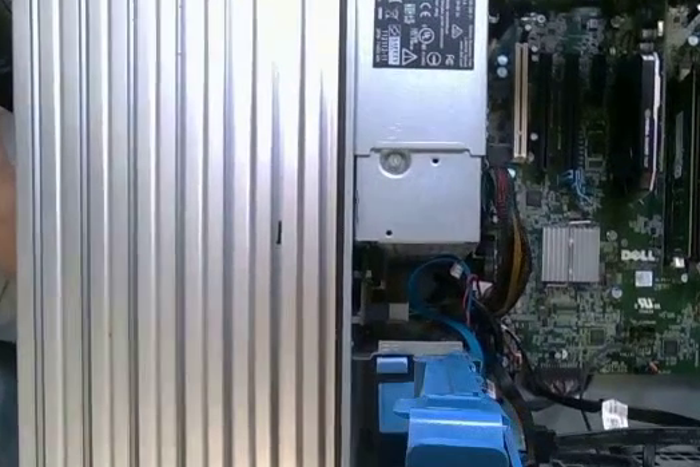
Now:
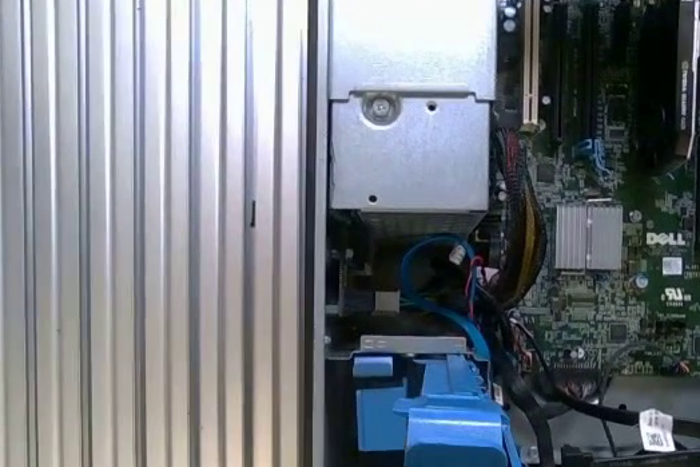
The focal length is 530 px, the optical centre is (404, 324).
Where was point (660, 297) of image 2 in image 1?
[633, 306]
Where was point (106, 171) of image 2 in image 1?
[151, 196]
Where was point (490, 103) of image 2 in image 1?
[482, 156]
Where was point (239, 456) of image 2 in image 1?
[267, 444]
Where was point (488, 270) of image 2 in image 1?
[482, 285]
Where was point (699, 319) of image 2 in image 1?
[667, 324]
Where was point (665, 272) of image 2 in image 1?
[638, 284]
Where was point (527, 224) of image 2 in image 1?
[514, 247]
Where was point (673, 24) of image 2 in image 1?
[638, 79]
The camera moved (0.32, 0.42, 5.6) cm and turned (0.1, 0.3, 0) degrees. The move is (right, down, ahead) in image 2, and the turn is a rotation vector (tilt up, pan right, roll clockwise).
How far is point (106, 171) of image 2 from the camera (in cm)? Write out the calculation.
Same point in image 1: (151, 196)
Lens distortion: small
Without the rotation = (151, 196) rotated by (-0.1, -0.3, 0) degrees = (148, 197)
Shift in x = 148 - 106 = 42 px
Pixels from centre = 148 - 404 = -256 px
Depth = (focal length * move right - pixels from centre * move ahead) / shift = (530 * 0.32 - (-256) * 5.6) / 42 = (169.6 - (-1433.6)) / 42 = 1603.2 / 42 = 38.2 cm
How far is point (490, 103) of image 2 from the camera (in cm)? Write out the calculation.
Same point in image 1: (482, 156)
Lens distortion: small
Without the rotation = (482, 156) rotated by (-0.1, -0.3, 0) degrees = (479, 157)
Shift in y = 157 - 103 = 54 px
Pixels from centre = 157 - 324 = -167 px
Depth = (focal length * move down - pixels from centre * move ahead) / shift = (530 * 0.42 - (-167) * 5.6) / 54 = (222.6 - (-935.2)) / 54 = 1157.8 / 54 = 21.4 cm
